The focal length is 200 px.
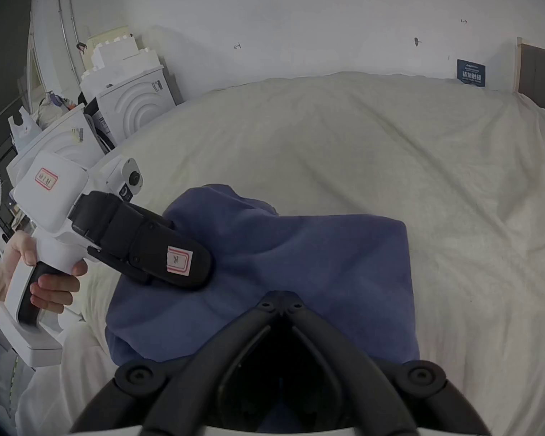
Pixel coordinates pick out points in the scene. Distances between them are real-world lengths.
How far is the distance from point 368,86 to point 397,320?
0.635 metres

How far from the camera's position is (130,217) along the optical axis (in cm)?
11.8

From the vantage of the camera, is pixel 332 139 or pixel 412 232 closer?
pixel 412 232

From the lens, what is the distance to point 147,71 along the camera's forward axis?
0.968 metres

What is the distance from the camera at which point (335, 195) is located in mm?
207

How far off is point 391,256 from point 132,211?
6.92 inches

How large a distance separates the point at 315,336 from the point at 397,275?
78mm

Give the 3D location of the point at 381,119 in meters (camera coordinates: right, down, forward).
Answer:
(0.195, -0.175, 0.302)

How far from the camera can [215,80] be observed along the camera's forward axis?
1.137 metres

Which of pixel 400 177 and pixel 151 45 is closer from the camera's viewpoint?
pixel 400 177

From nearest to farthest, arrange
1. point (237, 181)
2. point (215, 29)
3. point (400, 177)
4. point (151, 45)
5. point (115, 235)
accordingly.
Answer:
1. point (115, 235)
2. point (400, 177)
3. point (237, 181)
4. point (215, 29)
5. point (151, 45)

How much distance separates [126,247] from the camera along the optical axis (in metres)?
0.113

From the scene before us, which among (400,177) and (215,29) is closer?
(400,177)

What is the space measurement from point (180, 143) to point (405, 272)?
0.532 meters

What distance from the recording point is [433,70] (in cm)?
59.1

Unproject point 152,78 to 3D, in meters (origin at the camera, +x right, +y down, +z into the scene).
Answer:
(-0.848, -0.939, 1.026)

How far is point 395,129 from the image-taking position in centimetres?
26.8

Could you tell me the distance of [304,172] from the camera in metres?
0.248

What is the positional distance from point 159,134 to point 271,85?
505 millimetres

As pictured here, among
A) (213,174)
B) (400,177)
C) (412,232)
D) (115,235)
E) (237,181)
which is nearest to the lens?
(115,235)

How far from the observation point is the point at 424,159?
0.207 m

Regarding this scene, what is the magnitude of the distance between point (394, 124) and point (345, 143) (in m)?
0.109

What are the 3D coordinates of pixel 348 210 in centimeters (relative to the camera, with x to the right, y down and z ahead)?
(7.4, -0.7, 19.0)
